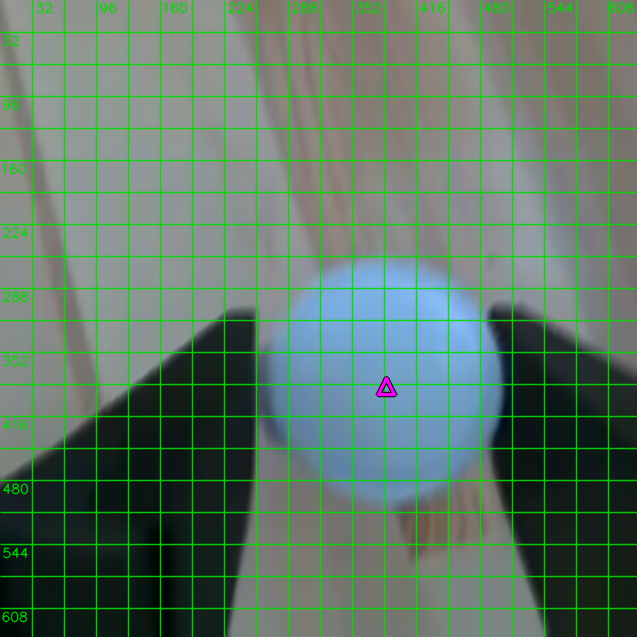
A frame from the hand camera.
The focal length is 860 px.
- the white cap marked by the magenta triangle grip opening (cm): 2.6
